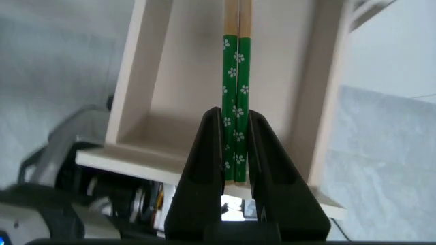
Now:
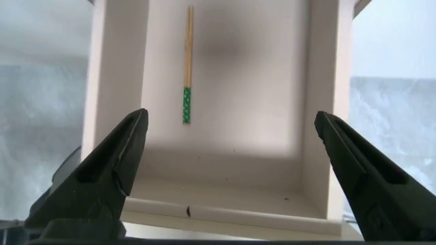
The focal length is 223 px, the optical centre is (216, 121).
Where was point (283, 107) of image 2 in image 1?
[281, 97]
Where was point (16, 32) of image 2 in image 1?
out of view
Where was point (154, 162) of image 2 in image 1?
[162, 129]
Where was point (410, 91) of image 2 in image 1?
[378, 104]
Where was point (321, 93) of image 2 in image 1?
[317, 88]
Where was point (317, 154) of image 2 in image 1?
[306, 136]
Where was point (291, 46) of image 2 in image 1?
[295, 47]
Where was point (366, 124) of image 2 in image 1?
[339, 126]
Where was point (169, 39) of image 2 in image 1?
[191, 21]
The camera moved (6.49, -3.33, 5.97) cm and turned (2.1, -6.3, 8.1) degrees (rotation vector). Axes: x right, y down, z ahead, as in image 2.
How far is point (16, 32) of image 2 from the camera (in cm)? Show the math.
In image 1: out of view, so can't triangulate
Depth ≈ 46.1 cm
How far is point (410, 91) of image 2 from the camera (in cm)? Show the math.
In image 1: (378, 104)
Lens distortion: small
Without the rotation = (378, 104) rotated by (-2.1, 6.3, -8.1) degrees = (414, 85)
Disparity in y = 85 − 91 = -6 px, too small to triangulate
Depth ≈ 73.1 cm
